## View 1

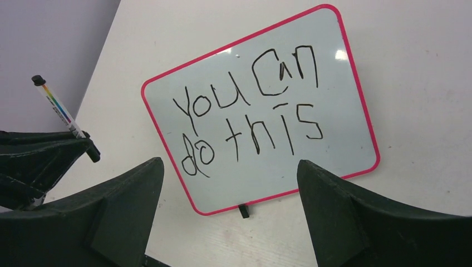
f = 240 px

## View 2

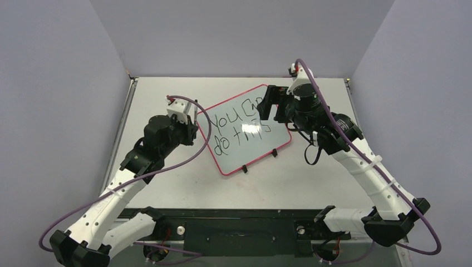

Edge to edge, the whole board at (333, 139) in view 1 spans 35cm.
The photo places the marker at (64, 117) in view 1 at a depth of 28cm.
